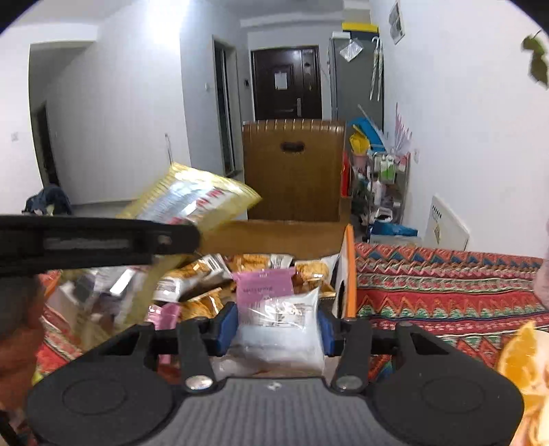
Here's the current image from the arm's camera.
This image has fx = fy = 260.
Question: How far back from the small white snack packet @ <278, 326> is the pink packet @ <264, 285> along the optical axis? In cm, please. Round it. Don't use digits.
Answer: Fifteen centimetres.

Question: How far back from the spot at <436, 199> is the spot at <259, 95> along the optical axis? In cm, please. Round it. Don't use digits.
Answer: Two hundred eighty-five centimetres.

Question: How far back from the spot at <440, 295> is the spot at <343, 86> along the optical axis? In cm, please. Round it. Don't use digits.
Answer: One hundred eighty-eight centimetres.

